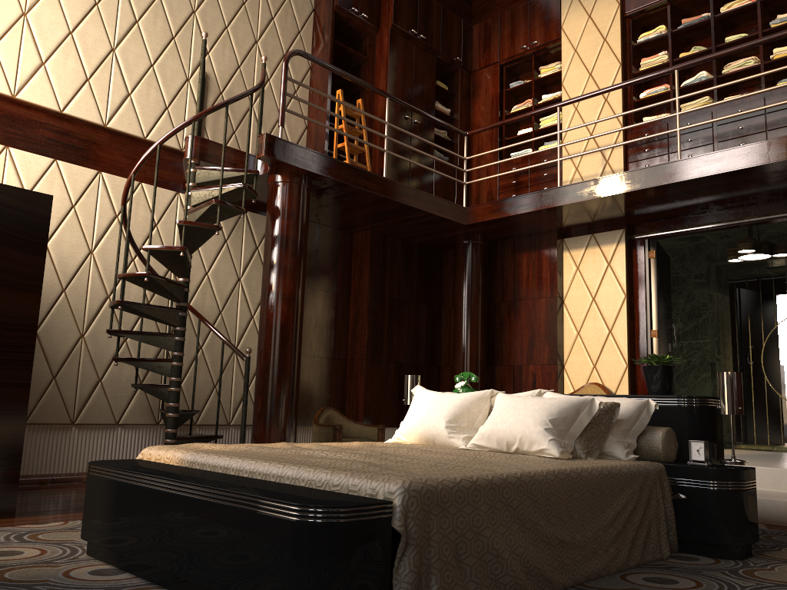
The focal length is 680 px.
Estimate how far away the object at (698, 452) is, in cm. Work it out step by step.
Opposite edges: (688, 452), (713, 452)
Real span: about 10.4 cm
Apparent span = 713 - 688 = 25 px
Distance from the camera = focal length * real span / apparent span = 680 * 10.4 / 25 = 282.9 cm
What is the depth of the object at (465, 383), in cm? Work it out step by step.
Opposite edges: (454, 381), (479, 381)
Real span: about 14.8 cm
Apparent span = 479 - 454 = 25 px
Distance from the camera = focal length * real span / apparent span = 680 * 14.8 / 25 = 402.6 cm
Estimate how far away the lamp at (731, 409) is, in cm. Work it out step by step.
Opposite edges: (729, 371), (734, 465)
Real span: about 40.0 cm
Apparent span = sqrt((734 - 729)^2 + (465 - 371)^2) = 94 px
Distance from the camera = focal length * real span / apparent span = 680 * 40.0 / 94 = 289.4 cm
